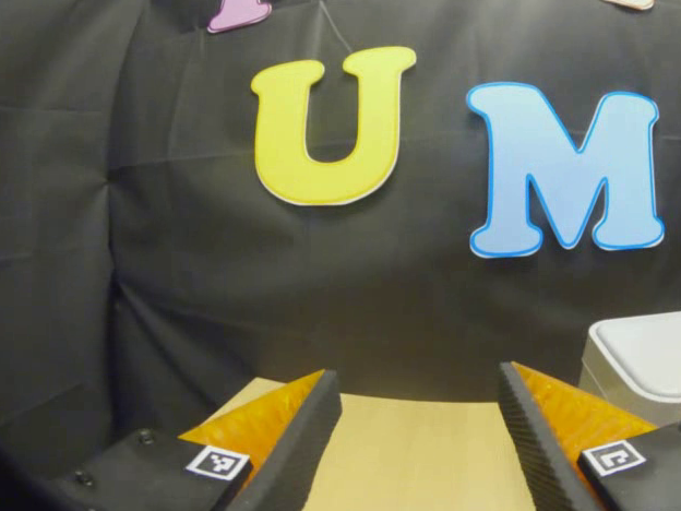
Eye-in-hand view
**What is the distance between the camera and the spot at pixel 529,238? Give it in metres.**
0.530 m

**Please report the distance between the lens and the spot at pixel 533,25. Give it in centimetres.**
46.8 cm

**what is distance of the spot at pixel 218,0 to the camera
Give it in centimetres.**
69.5 cm

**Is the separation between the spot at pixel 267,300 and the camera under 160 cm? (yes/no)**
Yes

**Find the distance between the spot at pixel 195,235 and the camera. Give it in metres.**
0.766 m

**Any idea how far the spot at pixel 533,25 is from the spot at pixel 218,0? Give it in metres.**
0.839 m

